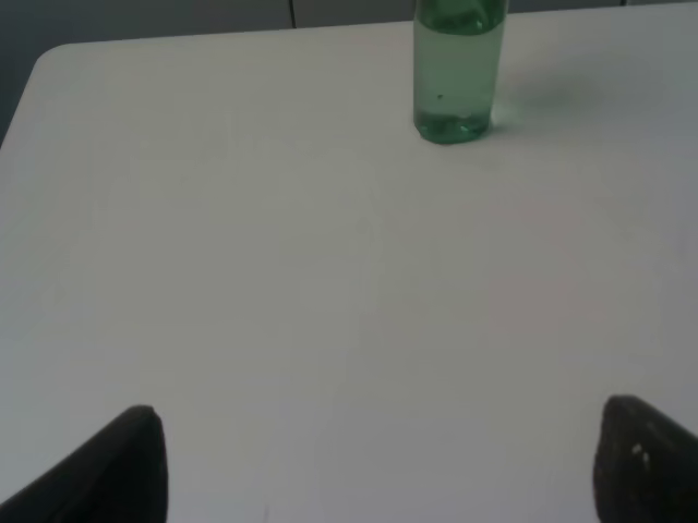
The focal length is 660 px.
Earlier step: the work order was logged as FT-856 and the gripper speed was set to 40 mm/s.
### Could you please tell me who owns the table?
The photo can't tell me that.

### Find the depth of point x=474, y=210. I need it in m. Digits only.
0.497

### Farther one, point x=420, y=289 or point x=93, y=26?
point x=93, y=26

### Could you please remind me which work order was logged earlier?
FT-856

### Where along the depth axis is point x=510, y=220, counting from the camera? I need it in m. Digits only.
0.490

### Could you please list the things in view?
Green translucent object, white tabletop, dark gripper fingers

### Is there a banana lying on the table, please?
No, there isn't.

